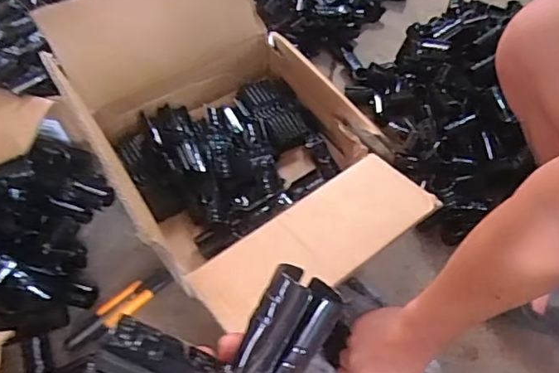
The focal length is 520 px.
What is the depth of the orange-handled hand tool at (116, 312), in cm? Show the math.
Edges: (64, 345), (169, 272)
Actual span across the view: about 17.8 cm
Span in the image = sqrt((169 - 64)^2 + (345 - 272)^2) = 128 px
Distance from the camera = focal length * actual span / span in the image = 520 * 17.8 / 128 = 72.3 cm
